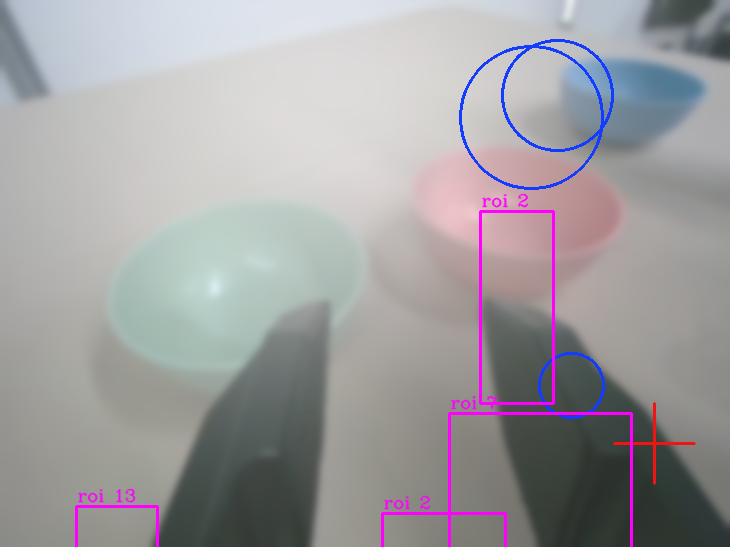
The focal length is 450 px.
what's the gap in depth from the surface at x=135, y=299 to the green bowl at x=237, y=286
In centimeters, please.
approximately 5.6 centimetres
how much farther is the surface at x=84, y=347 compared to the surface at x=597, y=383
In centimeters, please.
approximately 20.4 centimetres
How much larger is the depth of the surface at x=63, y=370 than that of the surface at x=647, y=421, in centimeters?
approximately 19.4 centimetres
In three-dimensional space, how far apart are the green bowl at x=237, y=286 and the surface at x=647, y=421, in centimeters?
approximately 26.3 centimetres
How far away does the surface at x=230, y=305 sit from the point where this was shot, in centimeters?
approximately 28.5 centimetres
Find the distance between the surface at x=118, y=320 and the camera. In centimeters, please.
approximately 21.1 centimetres
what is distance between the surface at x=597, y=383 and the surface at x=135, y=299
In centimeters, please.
approximately 23.3 centimetres
